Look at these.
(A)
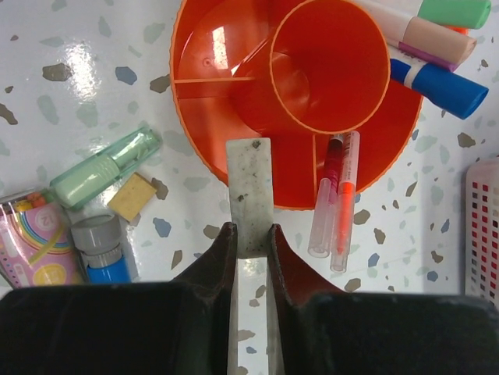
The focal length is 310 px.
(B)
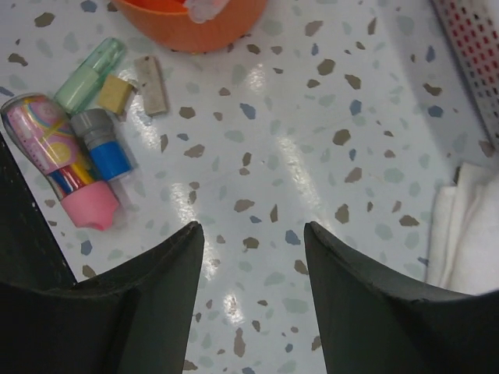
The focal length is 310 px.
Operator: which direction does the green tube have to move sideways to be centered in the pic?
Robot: right
